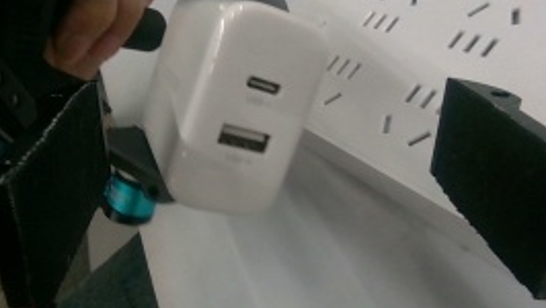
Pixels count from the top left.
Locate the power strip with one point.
[520, 40]

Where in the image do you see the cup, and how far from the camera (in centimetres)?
no cup visible

